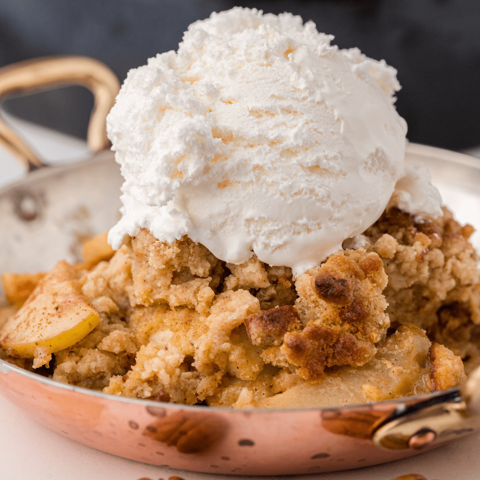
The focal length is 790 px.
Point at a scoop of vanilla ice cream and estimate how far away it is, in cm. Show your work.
Position in the image: (258, 142)
Edge pixels: (114, 147), (405, 135)
Span in pixels = sqrt((405 - 114)^2 + (147 - 135)^2) = 291 px
Actual span ≈ 6.3 cm
Distance from the camera = focal length * actual span / span in pixels = 790 * 6.3 / 291 = 17.1 cm
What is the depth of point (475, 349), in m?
0.20
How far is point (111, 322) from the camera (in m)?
0.18
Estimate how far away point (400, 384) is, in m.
0.15
